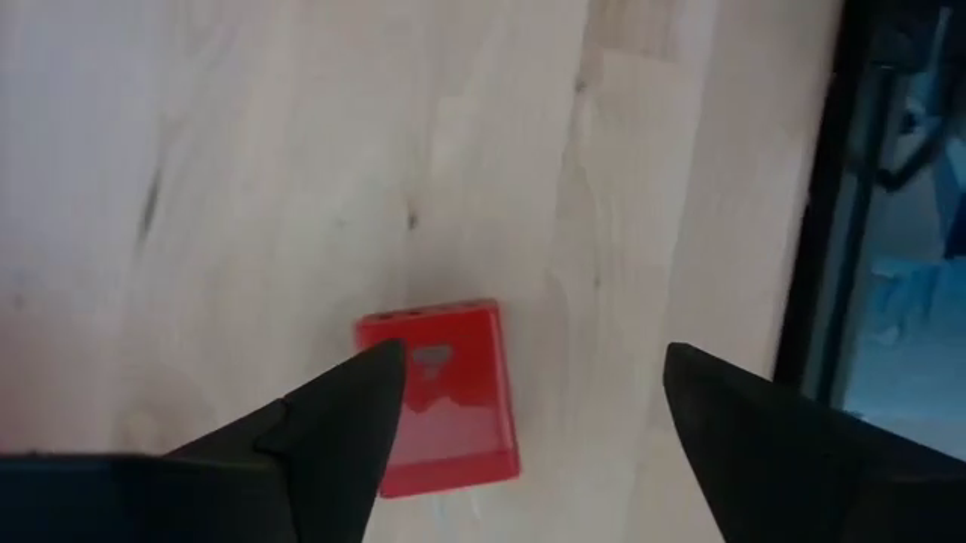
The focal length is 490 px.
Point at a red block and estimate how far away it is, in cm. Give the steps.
Pixel: (439, 395)
Endpoints: (425, 308), (450, 489)
Apparent span = sqrt((450 - 425)**2 + (489 - 308)**2) = 183 px
Physical span ~ 5.6 cm
Depth = focal length * physical span / apparent span = 490 * 5.6 / 183 = 15.0 cm
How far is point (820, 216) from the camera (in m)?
0.180
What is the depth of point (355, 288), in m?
0.170
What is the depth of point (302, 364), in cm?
17.0
